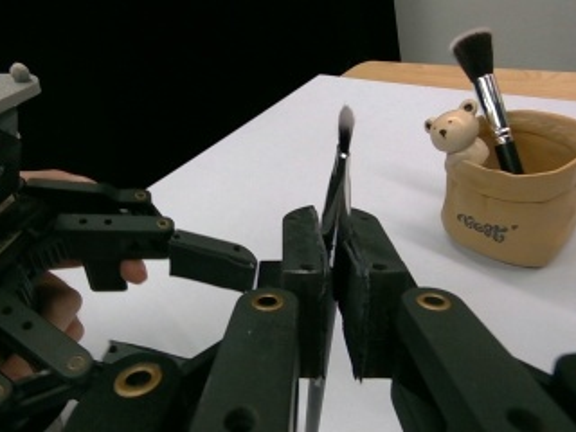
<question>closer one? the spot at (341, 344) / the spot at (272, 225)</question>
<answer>spot at (341, 344)</answer>
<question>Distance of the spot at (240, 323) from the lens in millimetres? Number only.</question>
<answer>66</answer>
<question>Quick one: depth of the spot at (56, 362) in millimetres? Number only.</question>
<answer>126</answer>
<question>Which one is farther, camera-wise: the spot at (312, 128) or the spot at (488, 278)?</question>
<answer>spot at (312, 128)</answer>
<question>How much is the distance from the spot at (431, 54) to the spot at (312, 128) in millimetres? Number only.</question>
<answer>1330</answer>
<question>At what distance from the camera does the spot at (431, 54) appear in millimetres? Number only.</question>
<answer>1578</answer>
